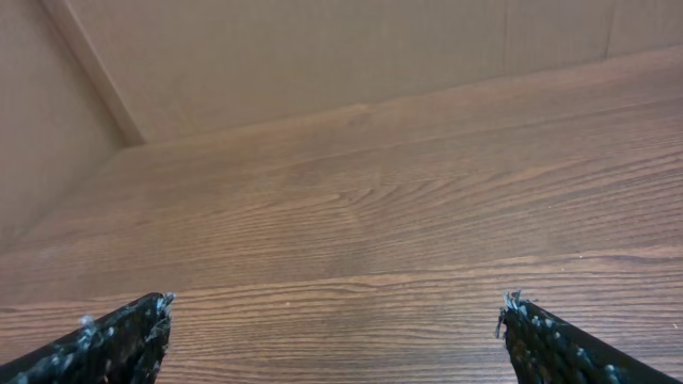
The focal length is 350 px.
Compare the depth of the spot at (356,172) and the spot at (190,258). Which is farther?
the spot at (356,172)

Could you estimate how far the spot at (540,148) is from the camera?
approx. 38 cm

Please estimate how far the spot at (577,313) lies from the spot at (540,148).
approx. 21 cm

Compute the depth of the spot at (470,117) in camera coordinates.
approx. 47 cm

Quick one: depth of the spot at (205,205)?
approx. 44 cm

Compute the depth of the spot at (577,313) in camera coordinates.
approx. 23 cm

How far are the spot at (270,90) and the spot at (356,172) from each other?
approx. 27 cm

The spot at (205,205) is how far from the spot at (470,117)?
approx. 37 cm

